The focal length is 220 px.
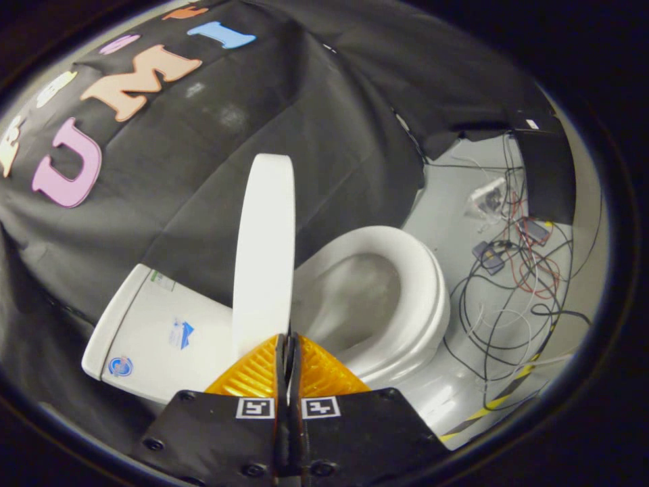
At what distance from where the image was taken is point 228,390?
2.73 inches

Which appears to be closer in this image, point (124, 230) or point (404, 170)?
point (124, 230)

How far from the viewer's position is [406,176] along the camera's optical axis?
871mm

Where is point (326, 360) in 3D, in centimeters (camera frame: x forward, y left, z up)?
(10.3, -0.4, -7.1)

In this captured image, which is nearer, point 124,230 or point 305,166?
point 124,230

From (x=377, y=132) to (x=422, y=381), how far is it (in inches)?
37.97

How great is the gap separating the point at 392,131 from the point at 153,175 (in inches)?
35.64

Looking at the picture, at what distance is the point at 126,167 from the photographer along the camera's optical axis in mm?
395

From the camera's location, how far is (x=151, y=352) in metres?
0.25

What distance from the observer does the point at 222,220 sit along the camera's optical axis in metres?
0.58

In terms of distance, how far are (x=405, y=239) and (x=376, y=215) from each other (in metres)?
0.54

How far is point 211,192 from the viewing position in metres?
0.55

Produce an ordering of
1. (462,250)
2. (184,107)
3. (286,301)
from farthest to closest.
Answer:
(462,250)
(184,107)
(286,301)

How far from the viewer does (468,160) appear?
83.2 centimetres

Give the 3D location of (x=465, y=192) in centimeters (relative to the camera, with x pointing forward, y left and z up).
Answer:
(76.1, -59.2, 24.3)

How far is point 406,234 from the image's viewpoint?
0.32 meters

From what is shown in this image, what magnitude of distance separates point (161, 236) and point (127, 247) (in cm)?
12.3

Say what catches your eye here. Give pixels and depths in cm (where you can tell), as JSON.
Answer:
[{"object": "grey floor", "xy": [448, 223], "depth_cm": 73.3}, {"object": "yellow-black tape strip", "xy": [495, 402]}, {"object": "white tank", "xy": [157, 331], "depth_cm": 29.2}, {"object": "white toilet lid", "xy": [263, 257], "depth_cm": 13.2}, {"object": "open bowl", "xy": [353, 297]}, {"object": "white seat", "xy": [424, 297], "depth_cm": 25.3}]
